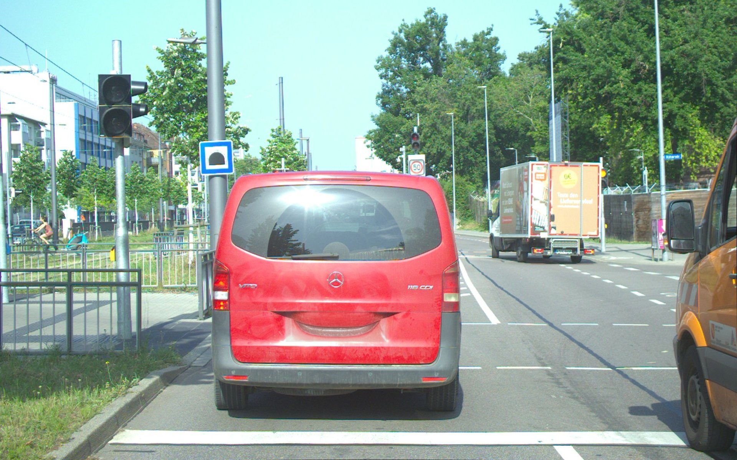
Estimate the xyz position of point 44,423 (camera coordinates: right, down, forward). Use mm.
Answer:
(-2194, 1346, 8980)

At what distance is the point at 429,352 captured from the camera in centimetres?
908

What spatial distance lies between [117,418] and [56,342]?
641cm

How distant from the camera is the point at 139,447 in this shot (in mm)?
8634

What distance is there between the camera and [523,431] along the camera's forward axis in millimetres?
9460

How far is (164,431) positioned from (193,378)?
111 inches

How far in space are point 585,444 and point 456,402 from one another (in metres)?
0.93

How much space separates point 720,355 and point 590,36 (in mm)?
69245

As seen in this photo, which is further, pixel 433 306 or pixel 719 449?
pixel 433 306

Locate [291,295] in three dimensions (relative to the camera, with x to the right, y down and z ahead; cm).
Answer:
(-51, 48, 905)

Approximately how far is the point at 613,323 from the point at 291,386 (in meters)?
10.1

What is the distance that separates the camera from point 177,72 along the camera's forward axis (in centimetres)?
3413

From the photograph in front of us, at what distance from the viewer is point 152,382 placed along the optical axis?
10977mm

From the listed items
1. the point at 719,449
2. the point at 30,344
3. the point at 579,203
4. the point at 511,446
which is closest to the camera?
the point at 719,449

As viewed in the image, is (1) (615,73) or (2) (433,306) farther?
(1) (615,73)

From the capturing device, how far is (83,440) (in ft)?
26.9

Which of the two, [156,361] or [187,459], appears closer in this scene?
[187,459]

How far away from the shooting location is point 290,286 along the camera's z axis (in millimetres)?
9051

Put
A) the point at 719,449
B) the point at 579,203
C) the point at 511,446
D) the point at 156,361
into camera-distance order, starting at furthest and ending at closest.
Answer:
the point at 579,203, the point at 156,361, the point at 511,446, the point at 719,449

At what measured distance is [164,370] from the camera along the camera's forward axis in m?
12.2

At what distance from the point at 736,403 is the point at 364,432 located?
2.68 m

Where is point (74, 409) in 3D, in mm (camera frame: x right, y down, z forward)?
(-2123, 1334, 9580)

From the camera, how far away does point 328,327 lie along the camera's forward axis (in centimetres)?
908
